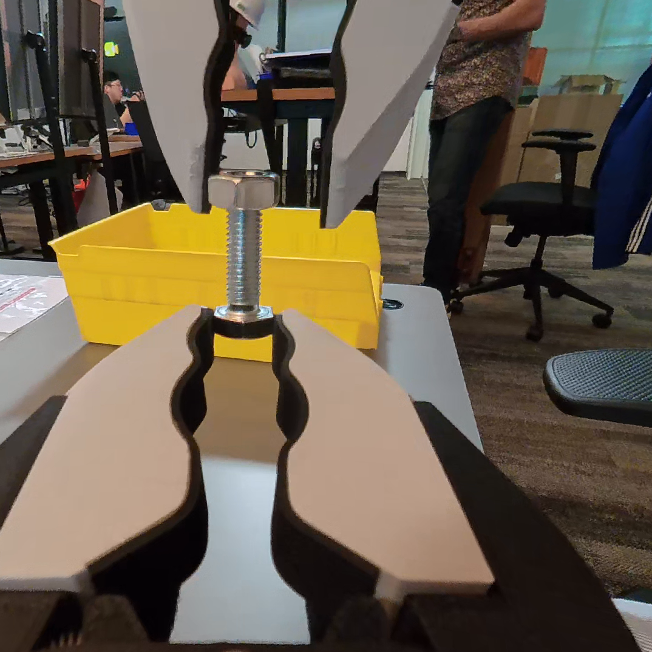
distance the spot at pixel <643, 527> and the spot at pixel <113, 498>
Measure in mm. Format: JSON
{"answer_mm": 1571}
Tell me: the spot at pixel <113, 498> or the spot at pixel <470, 227>, which is nearer the camera? Format: JSON
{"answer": "spot at pixel <113, 498>"}
What's the camera depth reading for the spot at pixel <361, 374>? Measure in mm. Format: JSON
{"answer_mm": 104}
